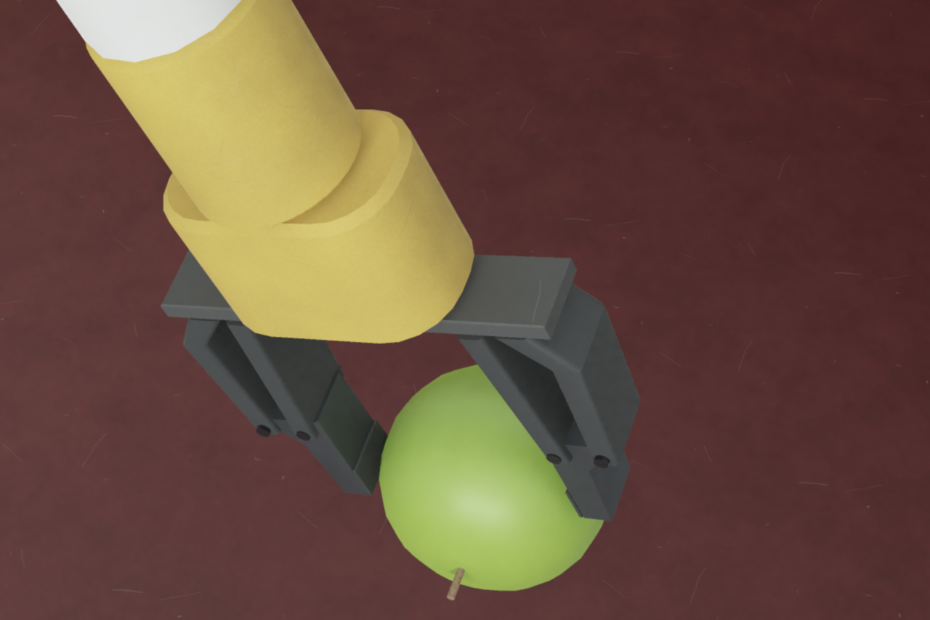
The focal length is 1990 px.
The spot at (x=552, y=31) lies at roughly 7.5ft from the camera.
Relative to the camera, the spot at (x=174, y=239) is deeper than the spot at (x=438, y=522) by 4.6ft.
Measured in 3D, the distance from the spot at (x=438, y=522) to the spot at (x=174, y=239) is 4.8ft.
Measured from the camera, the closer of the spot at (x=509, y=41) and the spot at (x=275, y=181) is the spot at (x=275, y=181).
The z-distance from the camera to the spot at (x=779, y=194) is 6.9ft.
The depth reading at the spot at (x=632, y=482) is 6.0ft.
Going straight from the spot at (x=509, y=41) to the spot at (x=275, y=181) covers 5.9ft.
